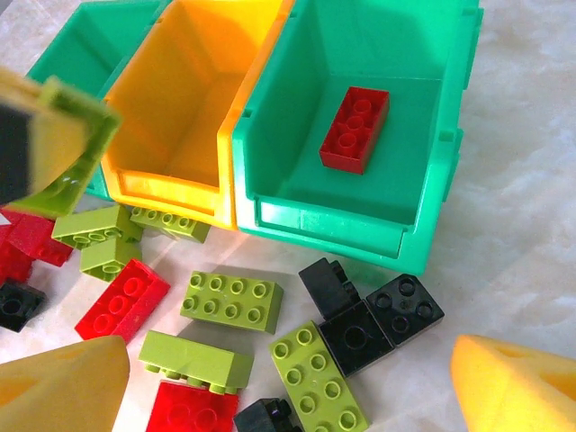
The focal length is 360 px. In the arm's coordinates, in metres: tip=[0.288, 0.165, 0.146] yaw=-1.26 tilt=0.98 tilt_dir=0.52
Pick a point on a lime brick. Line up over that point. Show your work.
Lime brick: pixel (325, 404)
Where the gripper would land: (353, 382)
Offset right in the picture ≈ -0.016 m
Offset up in the picture ≈ -0.011 m
Picture right, in the arm's axes = (cos(yaw), sin(yaw)) = (cos(-1.26), sin(-1.26)) = (0.306, -0.952)
Picture up, in the arm's axes = (-sin(yaw), cos(yaw)) = (0.952, 0.306)
Move = offset right · picture right + offset up · picture up = -0.016 · (0.306, -0.952) + (-0.011) · (0.952, 0.306) = (-0.015, 0.012) m
New position = tip + move = (0.288, 0.165) + (-0.015, 0.012) = (0.273, 0.177) m
Distance to move = √((-0.015)² + 0.012²) = 0.019 m
Already lined up (within 0.02 m)? 0.019 < 0.02, so yes
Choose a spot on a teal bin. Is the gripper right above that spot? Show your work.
Teal bin: pixel (409, 49)
Where the gripper would land: (353, 382)
Offset right in the picture ≈ 0.065 m
Offset up in the picture ≈ 0.224 m
Picture right, in the arm's axes = (cos(yaw), sin(yaw)) = (cos(-1.26), sin(-1.26)) = (0.306, -0.952)
Picture up, in the arm's axes = (-sin(yaw), cos(yaw)) = (0.952, 0.306)
Move = offset right · picture right + offset up · picture up = 0.065 · (0.306, -0.952) + 0.224 · (0.952, 0.306) = (0.233, 0.007) m
New position = tip + move = (0.288, 0.165) + (0.233, 0.007) = (0.521, 0.172) m
Distance to move = √(0.233² + 0.007²) = 0.233 m
Lined up (within 0.02 m)? 0.233 ≥ 0.02, so no
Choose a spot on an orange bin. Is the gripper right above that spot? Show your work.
Orange bin: pixel (181, 94)
Where the gripper would land: (353, 382)
Offset right in the picture ≈ -0.130 m
Offset up in the picture ≈ 0.238 m
Picture right, in the arm's axes = (cos(yaw), sin(yaw)) = (cos(-1.26), sin(-1.26)) = (0.306, -0.952)
Picture up, in the arm's axes = (-sin(yaw), cos(yaw)) = (0.952, 0.306)
Move = offset right · picture right + offset up · picture up = -0.130 · (0.306, -0.952) + 0.238 · (0.952, 0.306) = (0.187, 0.197) m
New position = tip + move = (0.288, 0.165) + (0.187, 0.197) = (0.475, 0.362) m
Distance to move = √(0.187² + 0.197²) = 0.272 m
Lined up (within 0.02 m)? 0.272 ≥ 0.02, so no
